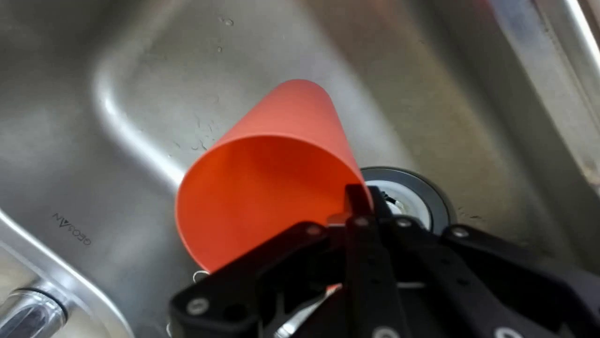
What is the true 3D distance from the spot at pixel 105,80 to the spot at pixel 582,37 (centimeters)? No need to be exact.
41 cm

What is the true 3D distance from the spot at pixel 514,167 to the spot at pixel 205,310 (centimeters)? No need to be exact.
38 cm

What is the true 3D distance from the spot at pixel 111,256 to the spot at pixel 548,204 (centimeters)? No need to be exact.
46 cm

What's the camera depth reading for the spot at pixel 205,310 (centimeters)? No need to be exact.
8 cm

At what distance from the camera does the spot at pixel 582,37 appear (centimeters)? No need to be exact.
15 cm

